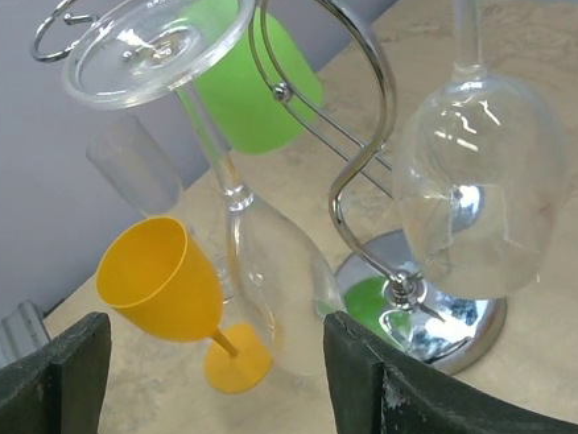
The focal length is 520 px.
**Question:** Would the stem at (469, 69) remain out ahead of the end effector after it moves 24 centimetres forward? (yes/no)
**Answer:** no

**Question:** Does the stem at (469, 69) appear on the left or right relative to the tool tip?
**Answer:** right

